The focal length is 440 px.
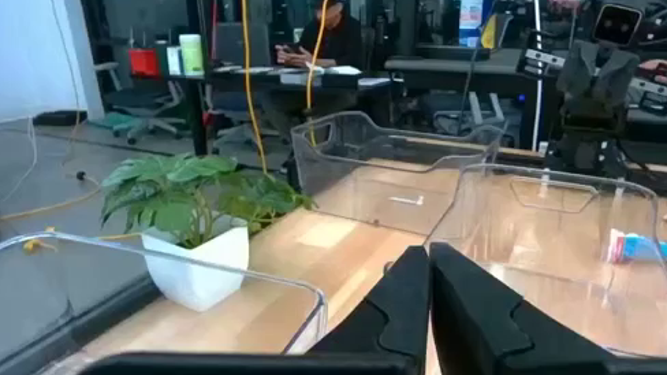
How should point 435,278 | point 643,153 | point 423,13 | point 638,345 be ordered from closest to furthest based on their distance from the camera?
point 435,278 < point 638,345 < point 643,153 < point 423,13

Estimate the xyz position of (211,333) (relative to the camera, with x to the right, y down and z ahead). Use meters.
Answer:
(-0.100, 0.120, 0.375)

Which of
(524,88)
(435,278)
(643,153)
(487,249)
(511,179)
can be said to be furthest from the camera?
(524,88)

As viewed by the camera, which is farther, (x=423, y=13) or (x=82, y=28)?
(x=82, y=28)

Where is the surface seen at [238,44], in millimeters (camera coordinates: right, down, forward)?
(-631, -961, 3050)

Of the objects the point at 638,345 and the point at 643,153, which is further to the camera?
the point at 643,153

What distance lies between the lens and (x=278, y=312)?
15.64 inches

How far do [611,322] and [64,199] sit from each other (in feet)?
12.280

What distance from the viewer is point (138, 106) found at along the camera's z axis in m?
5.226

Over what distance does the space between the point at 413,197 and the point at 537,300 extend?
0.186 meters

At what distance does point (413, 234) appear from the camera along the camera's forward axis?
0.530 meters

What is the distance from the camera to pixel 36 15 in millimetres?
4750

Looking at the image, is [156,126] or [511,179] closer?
[511,179]

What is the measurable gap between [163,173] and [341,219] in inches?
10.29

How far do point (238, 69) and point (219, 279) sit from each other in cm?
246.6

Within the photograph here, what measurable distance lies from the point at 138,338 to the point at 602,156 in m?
0.670

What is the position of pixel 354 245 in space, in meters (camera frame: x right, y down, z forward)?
(0.026, 0.067, 0.512)

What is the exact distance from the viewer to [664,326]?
351mm

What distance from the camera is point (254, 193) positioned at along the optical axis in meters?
0.403

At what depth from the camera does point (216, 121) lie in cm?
397.4

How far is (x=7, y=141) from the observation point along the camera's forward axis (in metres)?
4.880

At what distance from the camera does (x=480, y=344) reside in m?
0.063

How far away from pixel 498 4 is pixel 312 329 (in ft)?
4.175
